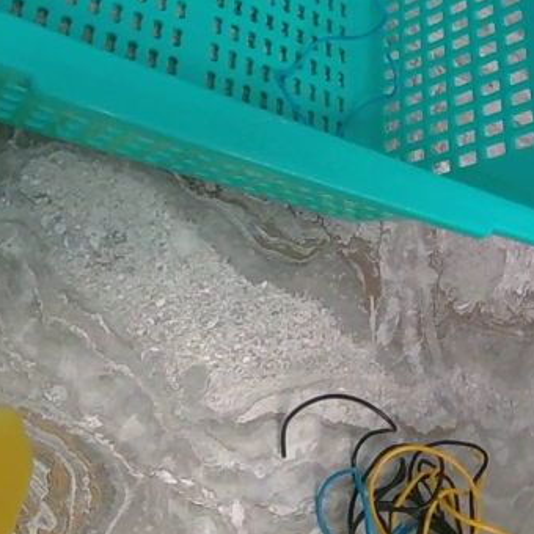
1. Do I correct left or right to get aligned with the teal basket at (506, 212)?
right
